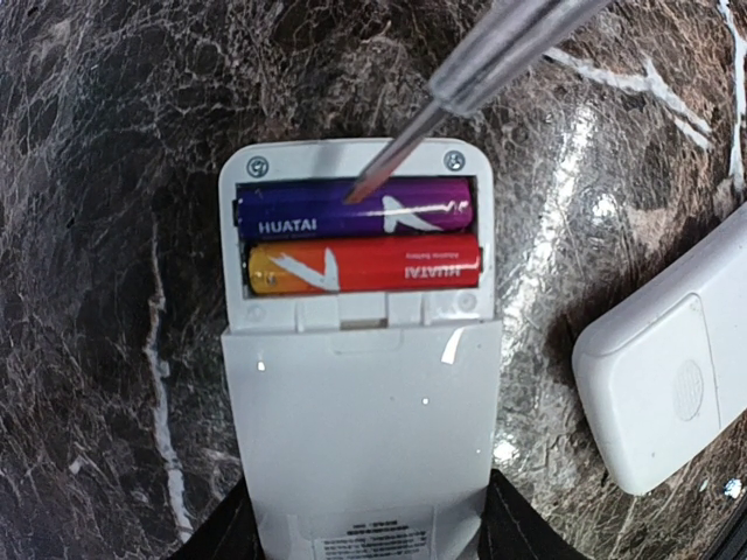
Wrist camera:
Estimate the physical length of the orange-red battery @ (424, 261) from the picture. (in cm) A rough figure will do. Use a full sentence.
A ruler laid along the orange-red battery @ (424, 261) would read about 4 cm.
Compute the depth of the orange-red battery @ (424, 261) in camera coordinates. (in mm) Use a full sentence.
The camera is separated from the orange-red battery @ (424, 261) by 73 mm.
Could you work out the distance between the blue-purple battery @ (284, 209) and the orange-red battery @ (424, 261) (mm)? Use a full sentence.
The straight-line distance between the blue-purple battery @ (284, 209) and the orange-red battery @ (424, 261) is 27 mm.
